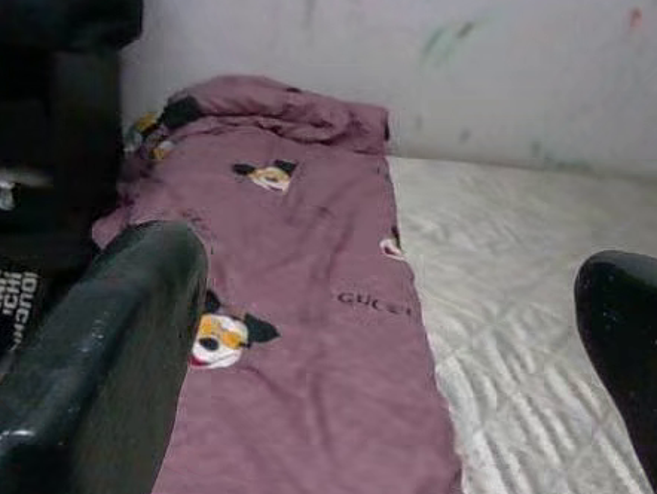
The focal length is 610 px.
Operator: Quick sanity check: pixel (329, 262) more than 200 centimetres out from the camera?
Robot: no
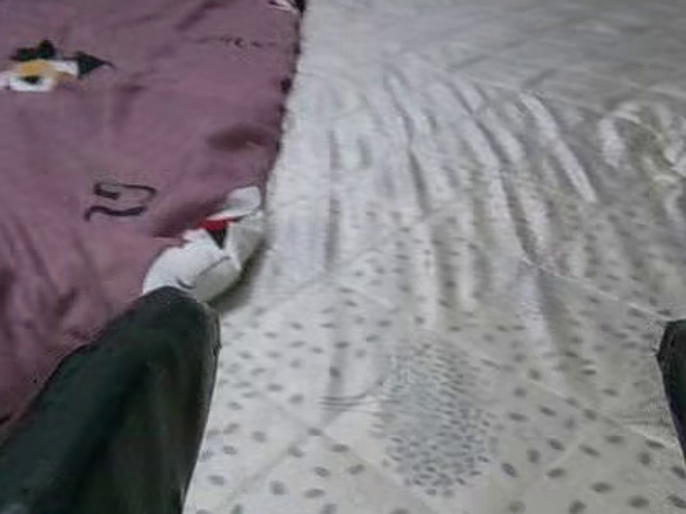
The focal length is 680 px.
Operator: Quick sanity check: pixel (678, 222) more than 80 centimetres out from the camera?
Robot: no
